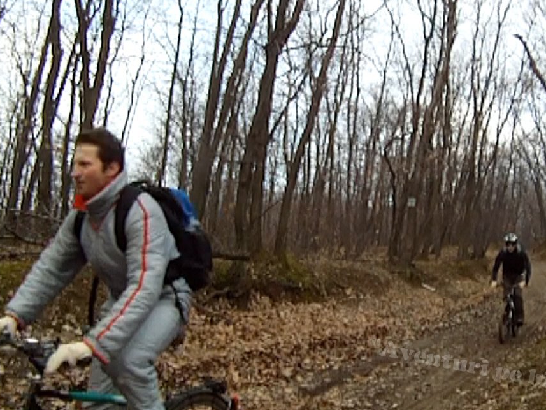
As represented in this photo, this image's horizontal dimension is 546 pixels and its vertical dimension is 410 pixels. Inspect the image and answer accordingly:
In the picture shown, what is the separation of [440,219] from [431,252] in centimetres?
222

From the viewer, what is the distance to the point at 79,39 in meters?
18.5

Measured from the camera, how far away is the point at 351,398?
765 centimetres

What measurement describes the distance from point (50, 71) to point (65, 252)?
13750mm

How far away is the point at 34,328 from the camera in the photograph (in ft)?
30.3

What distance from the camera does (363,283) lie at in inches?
691

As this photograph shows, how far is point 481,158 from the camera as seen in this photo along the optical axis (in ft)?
108

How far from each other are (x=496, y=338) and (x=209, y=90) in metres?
8.36

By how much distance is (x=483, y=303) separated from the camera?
1844cm

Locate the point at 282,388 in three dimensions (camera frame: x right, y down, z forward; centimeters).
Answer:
(14, 219, 789)

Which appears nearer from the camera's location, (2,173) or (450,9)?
(450,9)

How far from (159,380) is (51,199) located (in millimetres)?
9562

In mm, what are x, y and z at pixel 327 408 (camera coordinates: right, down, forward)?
(628, 2245, 7226)

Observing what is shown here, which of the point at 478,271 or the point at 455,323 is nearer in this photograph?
the point at 455,323

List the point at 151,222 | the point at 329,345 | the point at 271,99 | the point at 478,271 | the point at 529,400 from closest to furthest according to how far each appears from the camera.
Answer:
1. the point at 151,222
2. the point at 529,400
3. the point at 329,345
4. the point at 271,99
5. the point at 478,271

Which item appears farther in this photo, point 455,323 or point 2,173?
point 2,173

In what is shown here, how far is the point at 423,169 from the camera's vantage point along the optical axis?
2549 centimetres

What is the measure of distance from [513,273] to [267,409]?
22.1 ft

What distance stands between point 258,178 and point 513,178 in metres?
54.2

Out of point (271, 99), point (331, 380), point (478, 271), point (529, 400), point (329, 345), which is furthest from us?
point (478, 271)

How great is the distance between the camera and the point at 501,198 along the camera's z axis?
51.6m

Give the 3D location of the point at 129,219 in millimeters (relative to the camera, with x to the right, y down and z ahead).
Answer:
(-724, 71, 3456)

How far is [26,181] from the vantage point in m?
28.4
